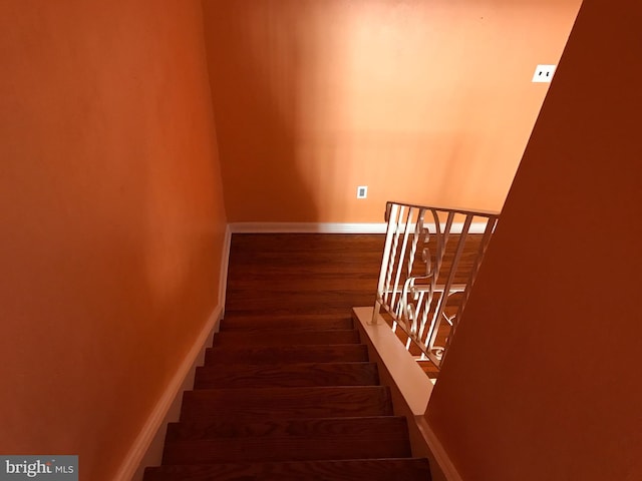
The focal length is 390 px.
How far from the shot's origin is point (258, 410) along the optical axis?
1.66 meters

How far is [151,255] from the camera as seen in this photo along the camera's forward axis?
1437 mm

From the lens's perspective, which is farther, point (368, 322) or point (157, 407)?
point (368, 322)

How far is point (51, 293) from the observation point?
0.82m

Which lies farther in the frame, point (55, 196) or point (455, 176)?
point (455, 176)

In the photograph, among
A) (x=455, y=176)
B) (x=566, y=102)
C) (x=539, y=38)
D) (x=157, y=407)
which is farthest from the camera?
(x=455, y=176)

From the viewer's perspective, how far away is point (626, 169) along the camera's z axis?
0.64 metres

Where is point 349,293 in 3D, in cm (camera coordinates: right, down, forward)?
(23, 43, 318)

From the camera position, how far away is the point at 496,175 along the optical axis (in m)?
3.47

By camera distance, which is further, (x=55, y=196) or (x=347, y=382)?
(x=347, y=382)

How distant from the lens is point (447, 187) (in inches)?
139

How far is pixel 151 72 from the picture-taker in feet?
4.80

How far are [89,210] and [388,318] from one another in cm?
241

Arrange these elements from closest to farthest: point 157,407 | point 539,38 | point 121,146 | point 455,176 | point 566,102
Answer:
point 566,102
point 121,146
point 157,407
point 539,38
point 455,176

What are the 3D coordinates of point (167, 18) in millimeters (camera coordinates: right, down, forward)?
(-674, -972, 1723)

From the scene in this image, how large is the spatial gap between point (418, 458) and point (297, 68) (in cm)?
262

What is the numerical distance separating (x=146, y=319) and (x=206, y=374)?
71 centimetres

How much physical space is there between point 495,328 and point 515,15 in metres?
2.69

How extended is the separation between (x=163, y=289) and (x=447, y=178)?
2.70 m

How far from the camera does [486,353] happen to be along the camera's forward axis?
103 centimetres

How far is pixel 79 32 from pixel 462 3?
2633mm

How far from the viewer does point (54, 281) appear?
83cm

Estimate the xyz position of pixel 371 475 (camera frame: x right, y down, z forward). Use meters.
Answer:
(0.16, 0.77, 1.28)
